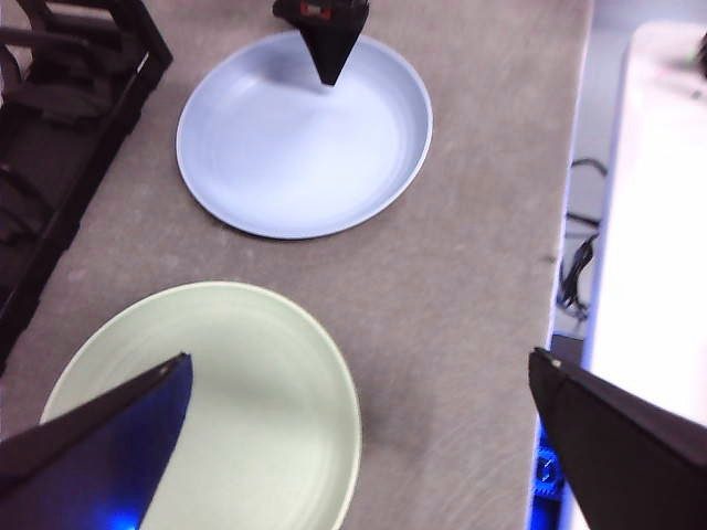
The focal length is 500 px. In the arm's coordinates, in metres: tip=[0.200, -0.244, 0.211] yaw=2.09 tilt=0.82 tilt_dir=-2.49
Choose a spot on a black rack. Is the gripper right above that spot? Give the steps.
Black rack: pixel (70, 113)
Spot straight below the gripper: (407, 448)
Gap right in the image ≈ -0.272 m
Gap up in the image ≈ 0.271 m
Image right, in the arm's axes = (cos(yaw), sin(yaw)) = (cos(2.09), sin(2.09)) = (-0.496, 0.868)
Image up, in the arm's axes = (-sin(yaw), cos(yaw)) = (-0.868, -0.496)
Move = gap right * image right + gap up * image up = -0.272 * (-0.496, 0.868) + 0.271 * (-0.868, -0.496) = (-0.100, -0.371) m
New position = tip + move = (0.200, -0.244) + (-0.100, -0.371) = (0.100, -0.615) m
Distance to move = sqrt((-0.100)^2 + (-0.371)^2) = 0.384 m
Lined up (within 0.02 m)? 0.384 >= 0.02, so no
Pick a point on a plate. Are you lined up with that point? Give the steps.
Plate: pixel (291, 157)
Spot straight below the gripper: (407, 448)
Gap right in the image ≈ -0.083 m
Gap up in the image ≈ 0.223 m
Image right, in the arm's axes = (cos(yaw), sin(yaw)) = (cos(2.09), sin(2.09)) = (-0.496, 0.868)
Image up, in the arm's axes = (-sin(yaw), cos(yaw)) = (-0.868, -0.496)
Move = gap right * image right + gap up * image up = -0.083 * (-0.496, 0.868) + 0.223 * (-0.868, -0.496) = (-0.152, -0.183) m
New position = tip + move = (0.200, -0.244) + (-0.152, -0.183) = (0.048, -0.427) m
Distance to move = sqrt((-0.152)^2 + (-0.183)^2) = 0.238 m
Lined up (within 0.02 m)? 0.238 >= 0.02, so no
